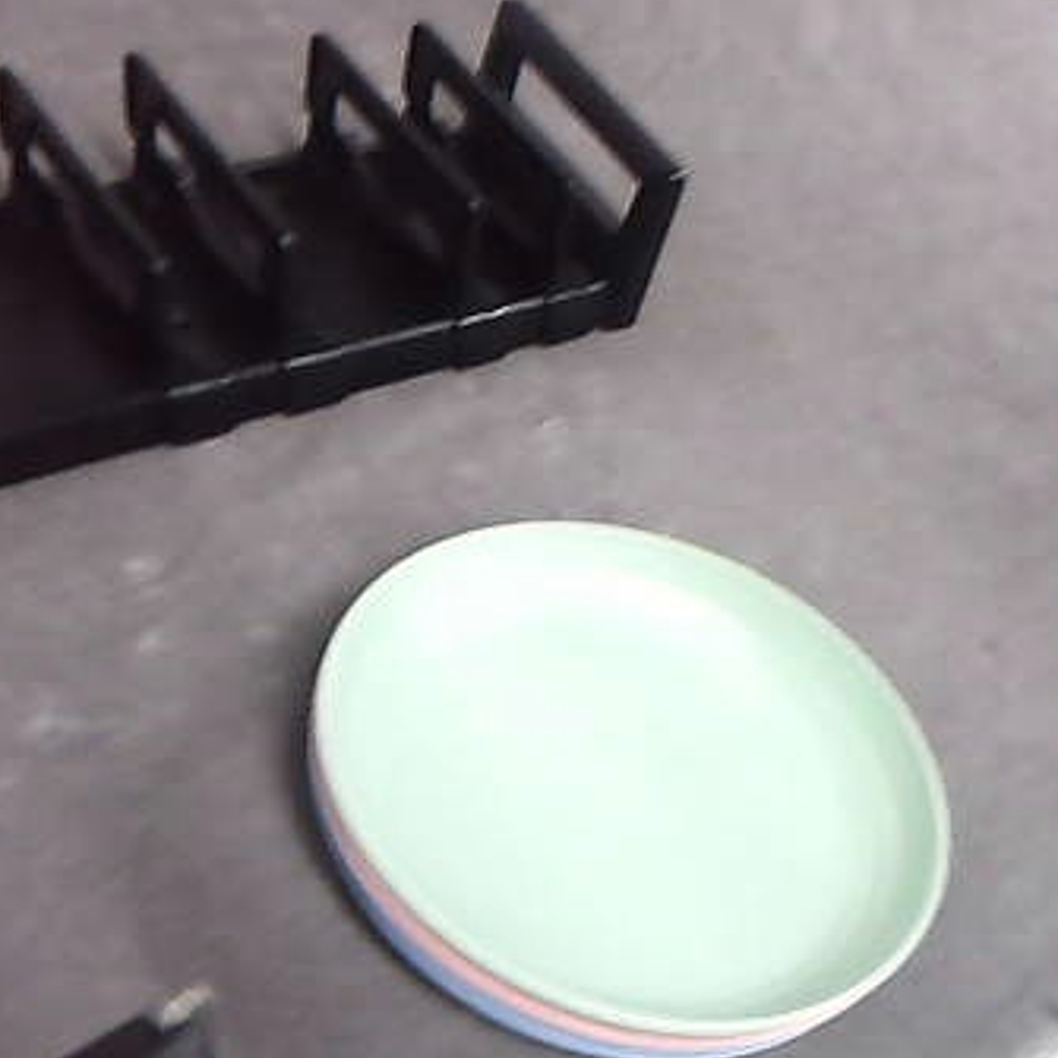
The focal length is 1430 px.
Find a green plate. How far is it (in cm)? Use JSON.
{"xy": [626, 775], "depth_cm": 48.1}
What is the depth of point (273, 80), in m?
0.649
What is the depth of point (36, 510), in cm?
47.1
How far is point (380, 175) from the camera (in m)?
0.593
